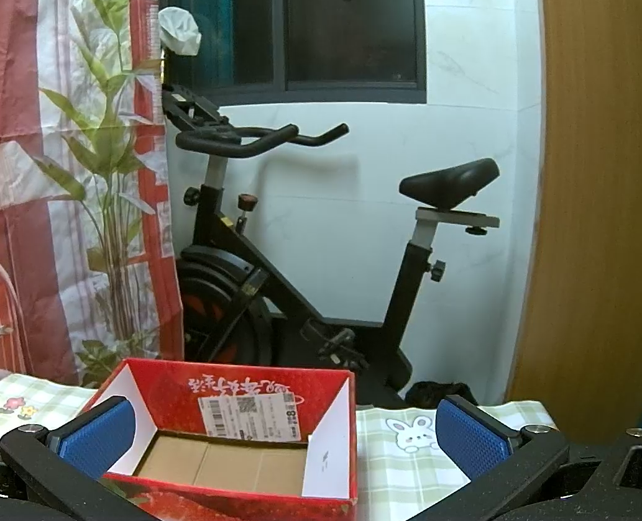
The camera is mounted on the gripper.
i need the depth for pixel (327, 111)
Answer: Around 138.5 cm.
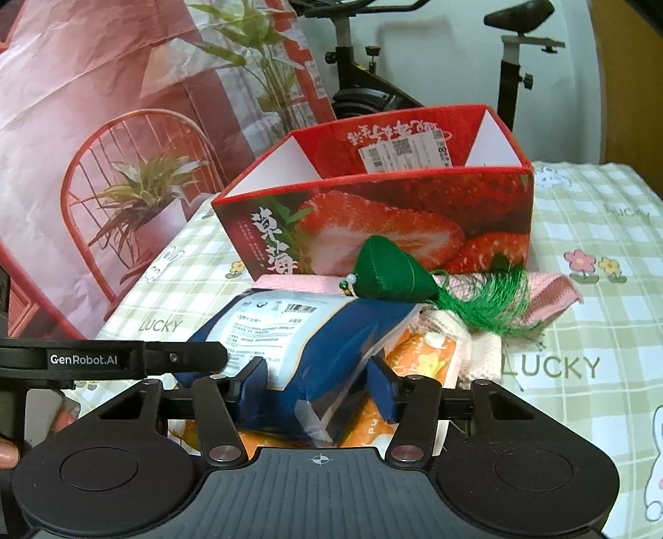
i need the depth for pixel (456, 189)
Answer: Around 20.7 cm.
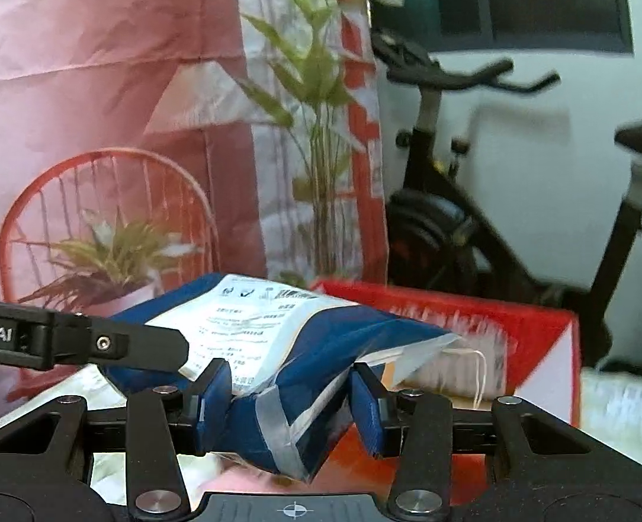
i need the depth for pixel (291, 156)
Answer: Around 92.6 cm.
